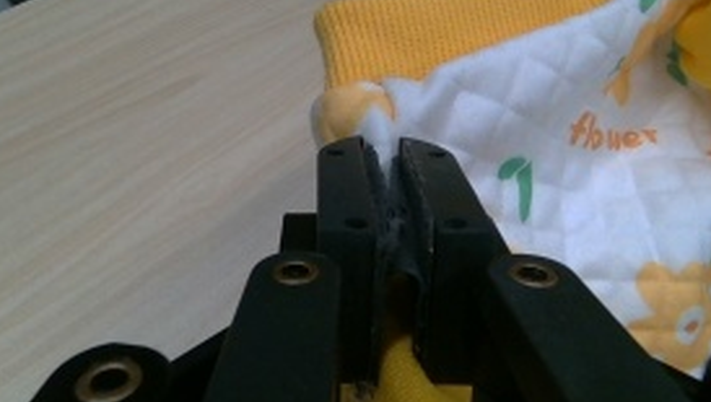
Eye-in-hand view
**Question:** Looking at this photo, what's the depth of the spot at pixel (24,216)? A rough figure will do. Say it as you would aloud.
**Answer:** twenty-four centimetres

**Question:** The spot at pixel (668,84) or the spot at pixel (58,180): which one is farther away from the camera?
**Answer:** the spot at pixel (58,180)

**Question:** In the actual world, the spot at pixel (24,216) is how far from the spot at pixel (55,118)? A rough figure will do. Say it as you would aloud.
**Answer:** six centimetres

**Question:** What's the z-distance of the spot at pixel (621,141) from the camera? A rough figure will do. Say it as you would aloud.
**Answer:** thirteen centimetres

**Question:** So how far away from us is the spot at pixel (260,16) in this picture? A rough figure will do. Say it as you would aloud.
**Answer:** thirty-two centimetres

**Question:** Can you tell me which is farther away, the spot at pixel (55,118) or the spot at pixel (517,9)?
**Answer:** the spot at pixel (55,118)

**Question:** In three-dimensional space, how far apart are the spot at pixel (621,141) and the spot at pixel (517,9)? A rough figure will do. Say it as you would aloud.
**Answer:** four centimetres

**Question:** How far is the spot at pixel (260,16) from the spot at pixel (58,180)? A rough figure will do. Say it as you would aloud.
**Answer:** fourteen centimetres

